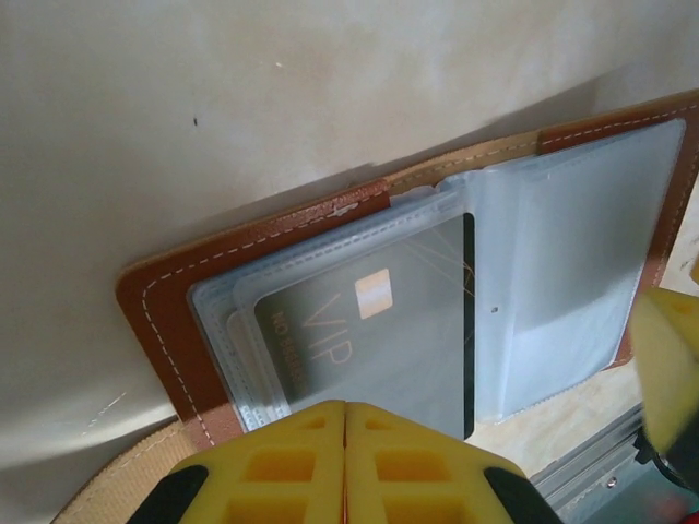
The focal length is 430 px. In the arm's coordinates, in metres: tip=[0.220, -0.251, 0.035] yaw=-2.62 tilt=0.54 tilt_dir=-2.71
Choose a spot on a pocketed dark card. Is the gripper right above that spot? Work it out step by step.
Pocketed dark card: pixel (382, 329)
Going straight down, the gripper lands at: (321, 389)
Offset right in the image ≈ 0.017 m
Offset up in the image ≈ 0.012 m
Image right, in the arm's axes = (cos(yaw), sin(yaw)) = (cos(-2.62), sin(-2.62)) = (-0.867, -0.498)
Image up, in the arm's axes = (-sin(yaw), cos(yaw)) = (0.498, -0.867)
Move = offset right × image right + offset up × image up = 0.017 × (-0.867, -0.498) + 0.012 × (0.498, -0.867) = (-0.009, -0.019) m
New position = tip + move = (0.220, -0.251) + (-0.009, -0.019) = (0.211, -0.270) m
Distance to move = √((-0.009)² + (-0.019)²) = 0.021 m
Lined up (within 0.02 m)? 0.021 ≥ 0.02, so no
